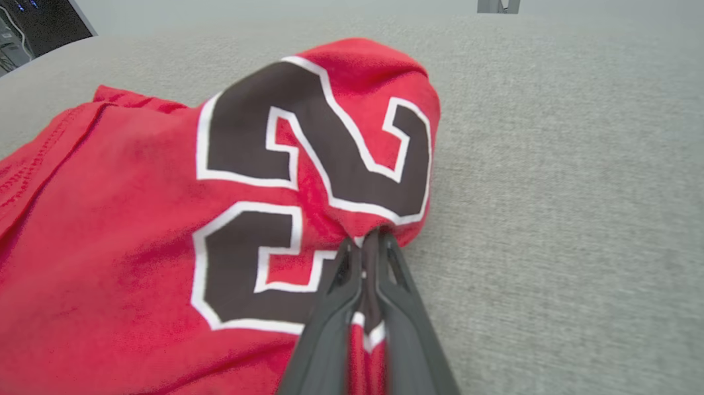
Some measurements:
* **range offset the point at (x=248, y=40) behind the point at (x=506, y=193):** 190 mm
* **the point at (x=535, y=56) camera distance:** 215 mm
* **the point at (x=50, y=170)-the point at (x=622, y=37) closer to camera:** The point at (x=50, y=170)
